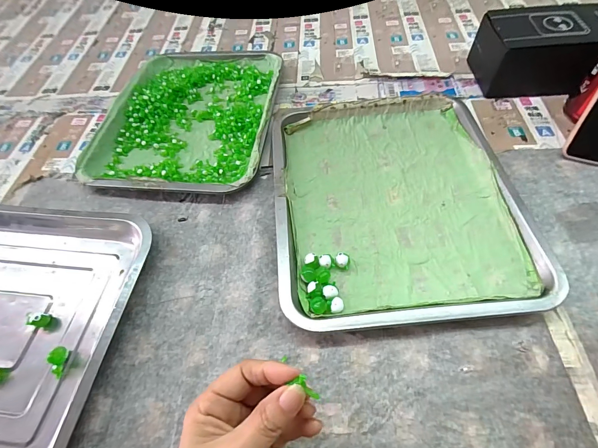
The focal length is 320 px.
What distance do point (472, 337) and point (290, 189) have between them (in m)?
0.242

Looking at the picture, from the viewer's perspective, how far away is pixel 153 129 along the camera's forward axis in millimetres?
473

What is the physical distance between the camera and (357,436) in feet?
0.832

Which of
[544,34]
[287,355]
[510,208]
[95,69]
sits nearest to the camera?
[287,355]

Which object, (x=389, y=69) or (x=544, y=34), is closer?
(x=544, y=34)

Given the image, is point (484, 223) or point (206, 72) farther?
point (206, 72)

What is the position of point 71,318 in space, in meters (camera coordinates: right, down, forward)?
(-0.230, 0.096, 0.327)

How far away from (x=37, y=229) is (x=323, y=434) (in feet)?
1.275

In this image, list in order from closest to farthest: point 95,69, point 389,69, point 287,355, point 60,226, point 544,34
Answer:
1. point 287,355
2. point 60,226
3. point 544,34
4. point 389,69
5. point 95,69

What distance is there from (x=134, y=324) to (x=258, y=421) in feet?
0.636

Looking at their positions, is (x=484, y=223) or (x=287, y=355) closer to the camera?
(x=287, y=355)

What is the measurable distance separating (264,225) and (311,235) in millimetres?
57

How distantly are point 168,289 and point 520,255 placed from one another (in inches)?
14.14

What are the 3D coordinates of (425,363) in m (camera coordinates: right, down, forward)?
(0.109, 0.121, 0.280)

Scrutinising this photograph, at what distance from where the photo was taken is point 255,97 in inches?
19.47

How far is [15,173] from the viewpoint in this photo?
45.4cm

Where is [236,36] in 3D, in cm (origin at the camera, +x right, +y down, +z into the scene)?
(-11.9, -36.0, 62.0)

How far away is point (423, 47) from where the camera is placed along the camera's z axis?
55.0 centimetres

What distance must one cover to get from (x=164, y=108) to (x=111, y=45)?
0.279 meters

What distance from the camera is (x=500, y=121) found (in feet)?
1.442

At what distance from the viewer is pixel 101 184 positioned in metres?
0.397

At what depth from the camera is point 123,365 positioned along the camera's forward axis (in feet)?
0.972

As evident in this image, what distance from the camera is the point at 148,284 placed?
0.343 m
